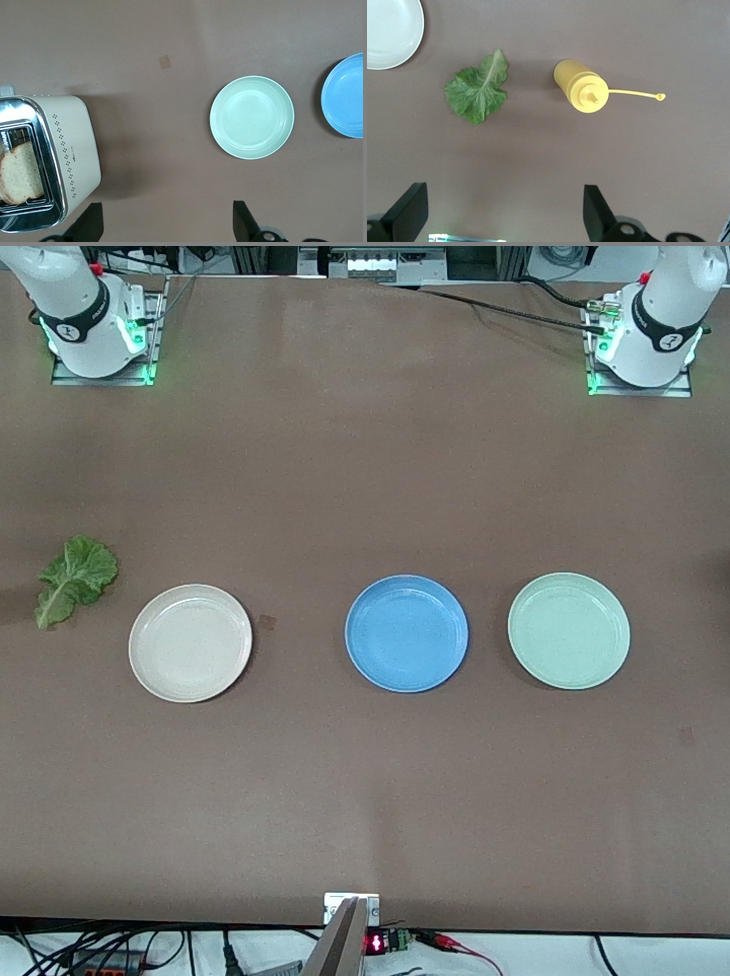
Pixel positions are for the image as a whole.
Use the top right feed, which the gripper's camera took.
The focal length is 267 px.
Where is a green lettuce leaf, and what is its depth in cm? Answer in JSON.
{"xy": [477, 89], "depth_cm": 55.4}
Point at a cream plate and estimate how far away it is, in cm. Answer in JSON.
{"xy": [368, 13], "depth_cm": 51.3}
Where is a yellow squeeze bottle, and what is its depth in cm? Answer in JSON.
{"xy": [579, 86], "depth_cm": 40.9}
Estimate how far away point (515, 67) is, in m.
0.57
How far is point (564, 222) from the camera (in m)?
0.68
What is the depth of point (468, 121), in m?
0.59
